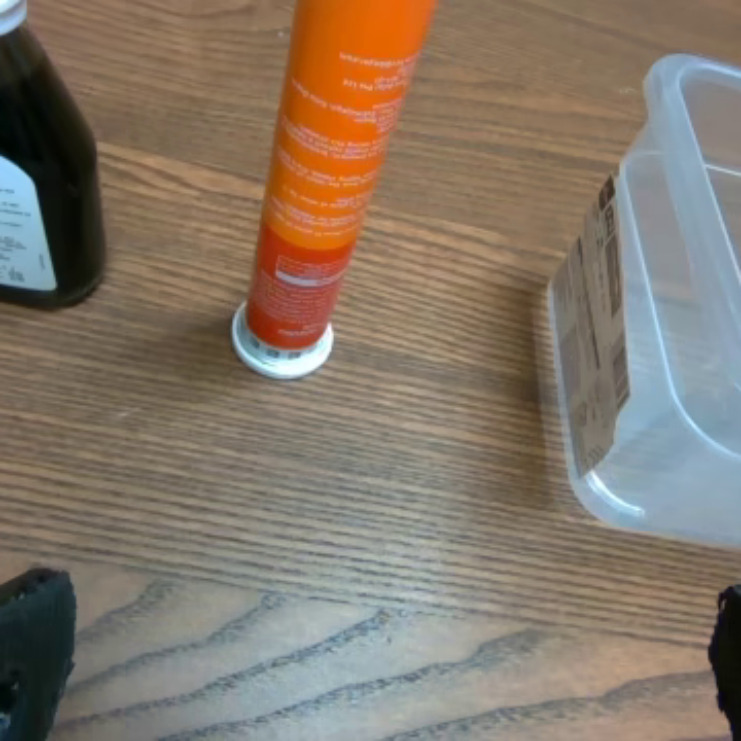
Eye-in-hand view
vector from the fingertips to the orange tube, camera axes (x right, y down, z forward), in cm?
[-0.5, -9.8, 3.3]

